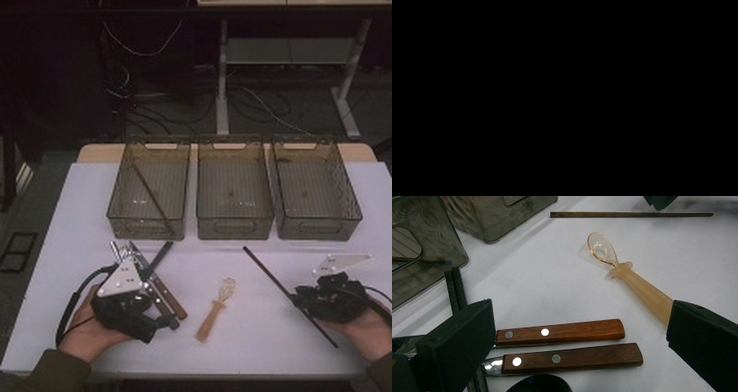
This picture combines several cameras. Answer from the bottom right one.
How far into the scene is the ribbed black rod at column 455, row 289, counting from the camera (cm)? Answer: Somewhere near 15.3 cm.
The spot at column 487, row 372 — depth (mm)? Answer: Its depth is about 118 mm.
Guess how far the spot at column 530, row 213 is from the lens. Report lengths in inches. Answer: Approximately 9.7 in.
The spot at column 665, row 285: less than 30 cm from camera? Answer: Yep
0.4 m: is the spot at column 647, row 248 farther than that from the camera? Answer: Nope
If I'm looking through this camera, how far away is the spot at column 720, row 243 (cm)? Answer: About 23.3 cm from the camera.
